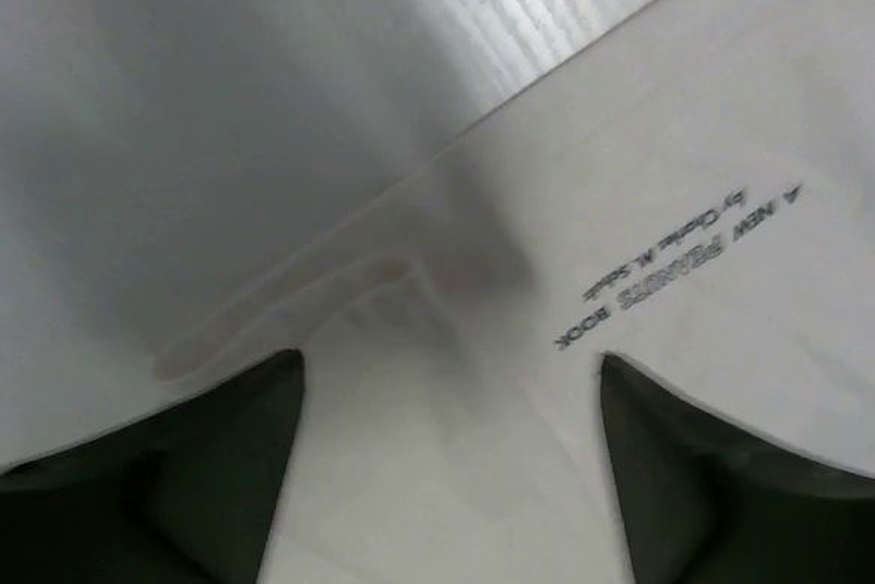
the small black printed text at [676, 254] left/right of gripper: Right.
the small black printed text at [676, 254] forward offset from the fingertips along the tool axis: 50 mm.
